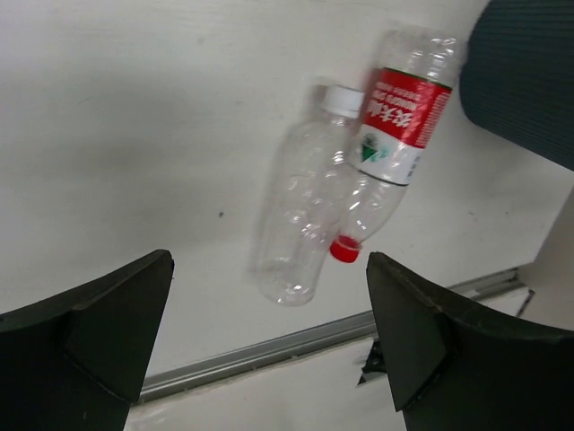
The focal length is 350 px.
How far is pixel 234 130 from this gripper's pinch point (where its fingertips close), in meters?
0.178

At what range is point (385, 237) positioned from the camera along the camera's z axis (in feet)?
1.477

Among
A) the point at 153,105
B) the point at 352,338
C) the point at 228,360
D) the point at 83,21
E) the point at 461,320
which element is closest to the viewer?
the point at 461,320

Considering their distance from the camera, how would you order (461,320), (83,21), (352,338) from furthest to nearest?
(352,338) > (83,21) > (461,320)

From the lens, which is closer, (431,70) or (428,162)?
(431,70)

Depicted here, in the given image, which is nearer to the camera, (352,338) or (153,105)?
(153,105)

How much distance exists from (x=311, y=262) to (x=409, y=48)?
204mm

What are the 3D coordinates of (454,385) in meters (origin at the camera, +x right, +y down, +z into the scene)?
(0.037, 0.036, 0.074)

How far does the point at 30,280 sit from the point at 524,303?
86.1cm

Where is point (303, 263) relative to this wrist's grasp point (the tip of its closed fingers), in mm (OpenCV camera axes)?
(29, 28, 203)

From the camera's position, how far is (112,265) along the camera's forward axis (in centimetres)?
31.7

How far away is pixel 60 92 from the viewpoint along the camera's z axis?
0.236 meters

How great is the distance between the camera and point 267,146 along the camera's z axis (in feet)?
1.047

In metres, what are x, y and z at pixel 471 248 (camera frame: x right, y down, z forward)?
(0.298, 0.046, 0.546)

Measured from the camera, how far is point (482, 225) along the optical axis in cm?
52.6

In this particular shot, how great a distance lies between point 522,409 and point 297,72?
284mm

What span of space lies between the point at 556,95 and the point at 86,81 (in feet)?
1.180

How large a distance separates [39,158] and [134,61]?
98 millimetres

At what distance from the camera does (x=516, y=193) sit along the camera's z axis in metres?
0.519

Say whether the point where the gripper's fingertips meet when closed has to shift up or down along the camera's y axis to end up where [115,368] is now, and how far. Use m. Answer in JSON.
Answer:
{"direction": "down", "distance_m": 0.027}

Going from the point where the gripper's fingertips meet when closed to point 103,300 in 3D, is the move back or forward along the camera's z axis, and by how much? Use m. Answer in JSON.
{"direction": "back", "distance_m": 0.055}

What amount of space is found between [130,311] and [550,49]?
1.180 feet

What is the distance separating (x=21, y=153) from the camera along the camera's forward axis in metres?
0.245

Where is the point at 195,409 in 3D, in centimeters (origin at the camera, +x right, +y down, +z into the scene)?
(-11.4, 25.6, 46.9)

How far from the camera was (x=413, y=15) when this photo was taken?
31.1 cm

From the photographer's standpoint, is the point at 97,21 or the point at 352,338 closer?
the point at 97,21

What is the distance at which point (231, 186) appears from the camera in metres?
0.325
